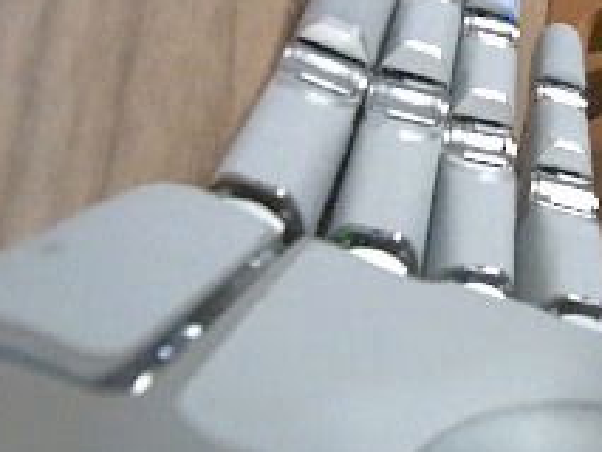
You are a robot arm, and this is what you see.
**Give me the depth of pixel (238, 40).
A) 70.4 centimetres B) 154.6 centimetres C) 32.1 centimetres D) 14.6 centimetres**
D)

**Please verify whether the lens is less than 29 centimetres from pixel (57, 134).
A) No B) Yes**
B)

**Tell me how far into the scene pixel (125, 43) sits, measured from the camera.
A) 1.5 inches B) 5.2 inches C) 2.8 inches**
B)

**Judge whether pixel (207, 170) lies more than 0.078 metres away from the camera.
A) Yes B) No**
A)

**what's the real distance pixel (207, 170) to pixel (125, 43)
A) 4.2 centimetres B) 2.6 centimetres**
B)

